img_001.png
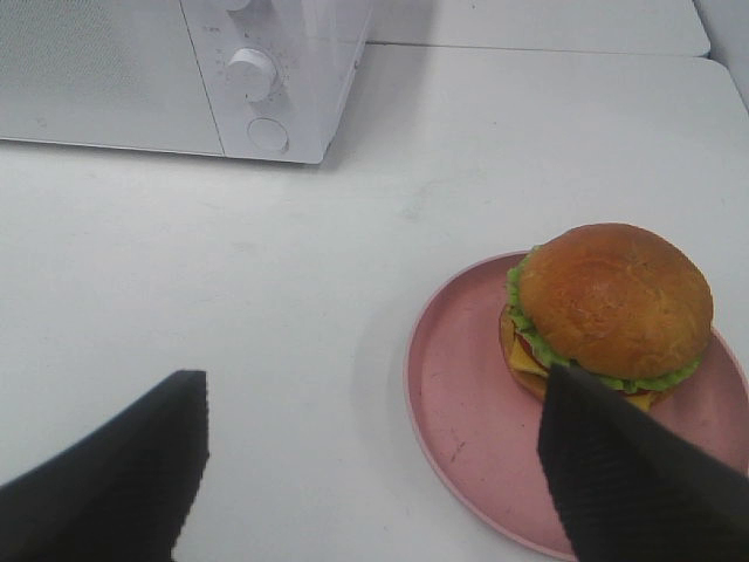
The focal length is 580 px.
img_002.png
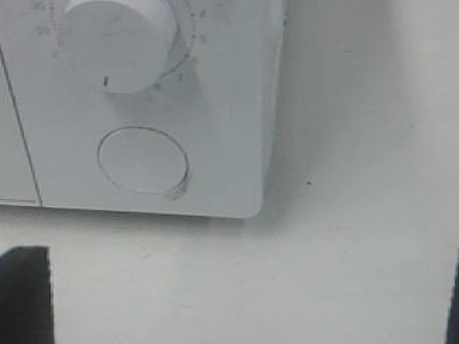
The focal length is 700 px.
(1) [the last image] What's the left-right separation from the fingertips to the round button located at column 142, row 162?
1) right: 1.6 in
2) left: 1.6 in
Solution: 2)
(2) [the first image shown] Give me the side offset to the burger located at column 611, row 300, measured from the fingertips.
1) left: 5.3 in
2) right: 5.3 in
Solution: 2)
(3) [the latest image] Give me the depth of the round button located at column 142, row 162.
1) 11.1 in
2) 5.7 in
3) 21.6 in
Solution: 1)
